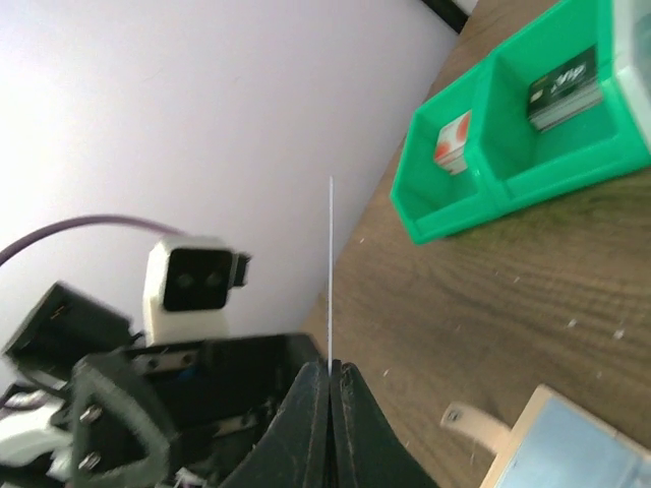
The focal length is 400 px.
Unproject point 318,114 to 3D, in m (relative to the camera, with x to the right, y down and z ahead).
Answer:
(-0.008, -0.238, 0.728)

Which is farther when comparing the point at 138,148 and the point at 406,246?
the point at 138,148

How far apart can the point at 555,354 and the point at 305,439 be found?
0.30m

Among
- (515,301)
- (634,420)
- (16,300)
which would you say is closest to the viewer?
(634,420)

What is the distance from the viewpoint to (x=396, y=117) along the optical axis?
0.78m

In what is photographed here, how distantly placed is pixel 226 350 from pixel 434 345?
240mm

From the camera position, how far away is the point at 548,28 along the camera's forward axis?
376 mm

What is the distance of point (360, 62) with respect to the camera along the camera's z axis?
739 mm

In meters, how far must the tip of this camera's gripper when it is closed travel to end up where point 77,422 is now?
0.15

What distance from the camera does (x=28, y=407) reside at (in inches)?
15.82

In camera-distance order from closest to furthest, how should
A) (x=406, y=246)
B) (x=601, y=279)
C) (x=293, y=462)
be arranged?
(x=293, y=462) → (x=601, y=279) → (x=406, y=246)

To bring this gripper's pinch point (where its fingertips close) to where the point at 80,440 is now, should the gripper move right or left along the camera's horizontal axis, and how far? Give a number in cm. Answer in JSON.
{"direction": "left", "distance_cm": 11.3}

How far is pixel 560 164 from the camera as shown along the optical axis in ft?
1.03

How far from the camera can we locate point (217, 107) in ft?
2.19

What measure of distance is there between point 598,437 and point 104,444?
0.28 meters

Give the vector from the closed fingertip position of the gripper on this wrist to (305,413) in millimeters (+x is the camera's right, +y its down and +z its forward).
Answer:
(-5, -5, -27)

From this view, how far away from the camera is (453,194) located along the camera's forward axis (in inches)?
19.56

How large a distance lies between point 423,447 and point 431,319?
128 millimetres

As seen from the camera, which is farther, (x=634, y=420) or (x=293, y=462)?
(x=634, y=420)

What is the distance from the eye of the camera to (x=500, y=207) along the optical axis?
0.37 m

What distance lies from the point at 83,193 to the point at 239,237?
254 millimetres

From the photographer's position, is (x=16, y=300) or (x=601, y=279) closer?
(x=601, y=279)

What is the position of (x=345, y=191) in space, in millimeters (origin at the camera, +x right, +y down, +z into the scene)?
(42, -101, 765)

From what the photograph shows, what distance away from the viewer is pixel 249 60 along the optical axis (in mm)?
676

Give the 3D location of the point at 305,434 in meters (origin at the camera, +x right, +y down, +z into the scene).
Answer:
(-0.003, 0.030, 0.062)

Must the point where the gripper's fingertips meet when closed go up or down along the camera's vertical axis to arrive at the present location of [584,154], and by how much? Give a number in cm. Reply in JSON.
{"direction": "up", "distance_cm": 10.3}

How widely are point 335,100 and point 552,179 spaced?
49.2 centimetres
